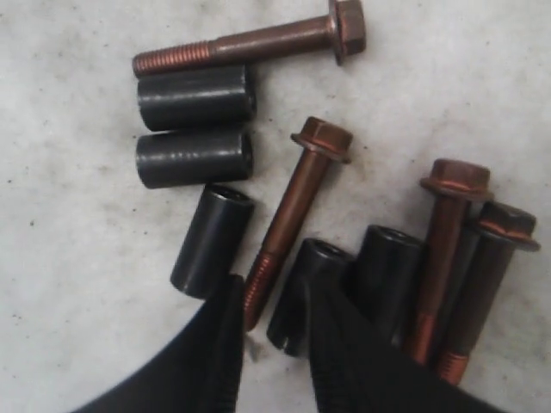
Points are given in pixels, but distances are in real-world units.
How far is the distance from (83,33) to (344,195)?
4.01 inches

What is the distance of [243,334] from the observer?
0.110 m

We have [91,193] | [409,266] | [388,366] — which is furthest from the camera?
[91,193]

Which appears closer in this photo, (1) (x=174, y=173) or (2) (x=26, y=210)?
(1) (x=174, y=173)

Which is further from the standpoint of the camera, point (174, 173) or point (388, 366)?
point (174, 173)

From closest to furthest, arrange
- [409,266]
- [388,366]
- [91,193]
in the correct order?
1. [388,366]
2. [409,266]
3. [91,193]

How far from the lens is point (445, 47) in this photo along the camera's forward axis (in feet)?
0.427

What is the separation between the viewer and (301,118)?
0.137 m

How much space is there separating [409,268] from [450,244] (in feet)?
0.045

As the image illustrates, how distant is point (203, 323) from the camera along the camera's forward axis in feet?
0.288

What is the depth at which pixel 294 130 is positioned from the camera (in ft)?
0.451

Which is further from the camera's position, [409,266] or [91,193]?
[91,193]

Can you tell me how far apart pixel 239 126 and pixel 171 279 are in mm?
53

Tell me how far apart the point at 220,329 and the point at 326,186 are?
66 millimetres

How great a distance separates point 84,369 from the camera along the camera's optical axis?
15.3 centimetres

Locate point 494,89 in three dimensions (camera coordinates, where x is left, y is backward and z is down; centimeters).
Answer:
(-6.7, -13.0, -3.0)

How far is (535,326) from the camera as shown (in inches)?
5.33

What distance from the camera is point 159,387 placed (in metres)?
0.066

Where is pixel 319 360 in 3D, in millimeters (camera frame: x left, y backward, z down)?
(-10, -99, 40)

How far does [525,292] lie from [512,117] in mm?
55

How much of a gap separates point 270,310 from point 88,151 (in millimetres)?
83

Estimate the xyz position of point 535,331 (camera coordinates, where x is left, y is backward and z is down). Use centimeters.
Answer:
(-8.2, -13.6, 4.6)

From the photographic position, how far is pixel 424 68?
0.131m
